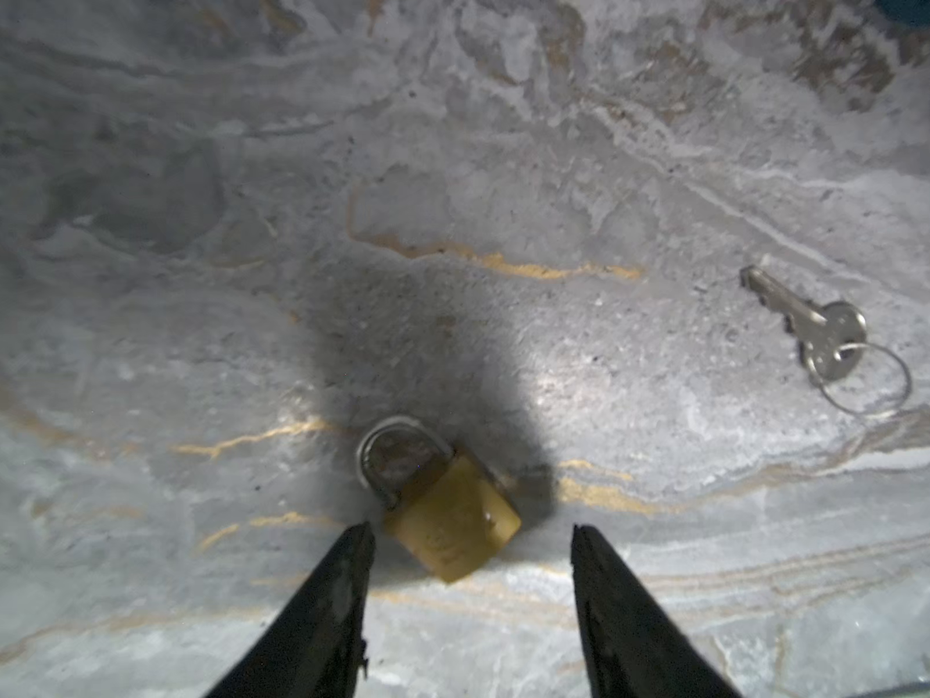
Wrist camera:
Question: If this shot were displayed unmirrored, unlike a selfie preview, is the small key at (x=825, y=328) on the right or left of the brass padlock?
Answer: Right.

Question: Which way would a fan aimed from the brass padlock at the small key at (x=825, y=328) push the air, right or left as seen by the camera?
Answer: Right.

